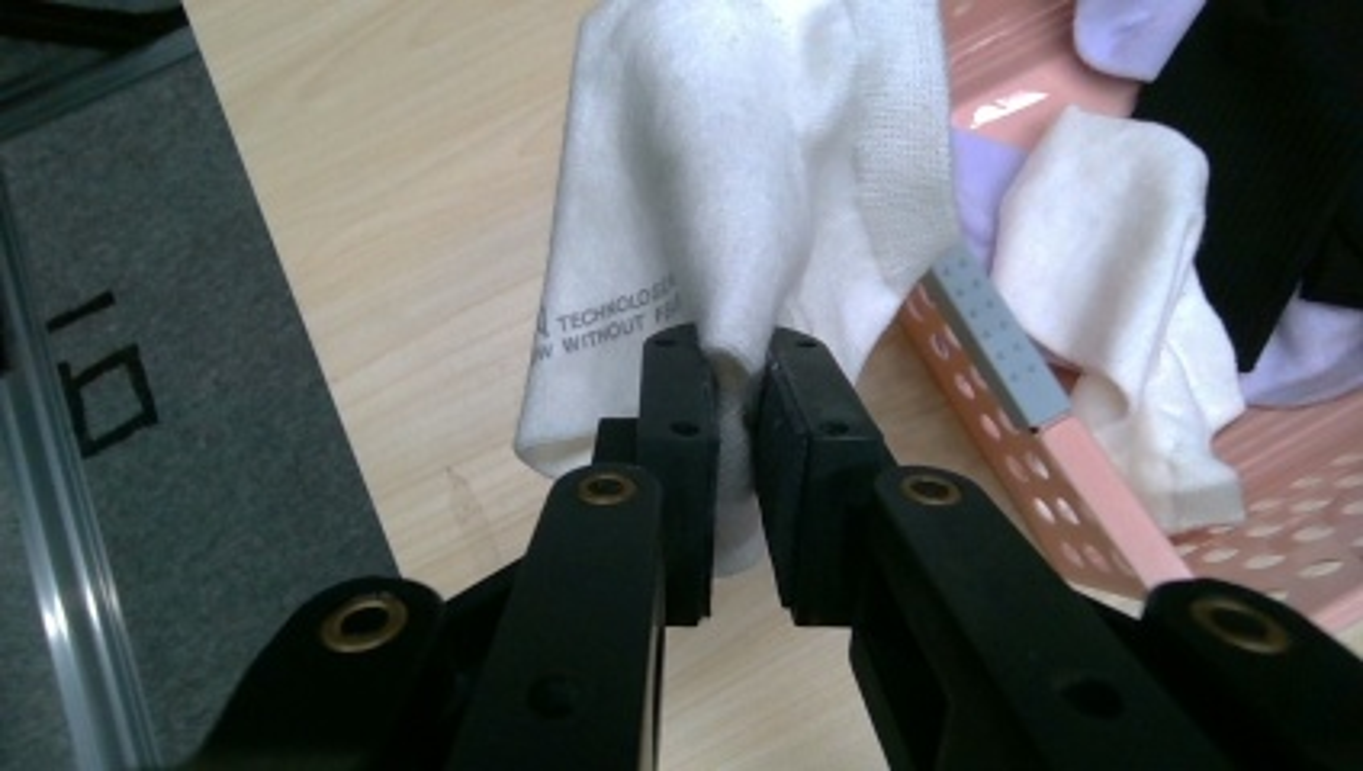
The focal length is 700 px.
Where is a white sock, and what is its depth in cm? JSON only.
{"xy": [753, 216], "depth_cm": 9.8}
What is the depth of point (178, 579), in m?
0.875
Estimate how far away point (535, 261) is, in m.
0.265
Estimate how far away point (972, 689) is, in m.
0.054
